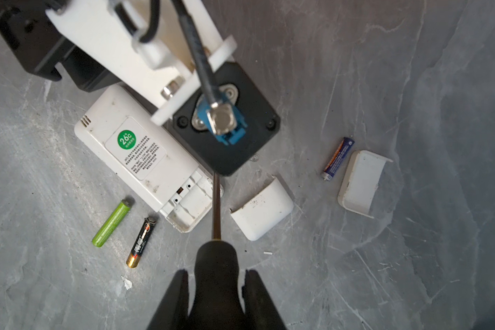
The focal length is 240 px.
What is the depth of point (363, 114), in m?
0.23
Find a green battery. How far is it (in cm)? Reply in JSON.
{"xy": [122, 210], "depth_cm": 20.7}
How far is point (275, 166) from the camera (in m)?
0.23
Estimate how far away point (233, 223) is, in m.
0.23
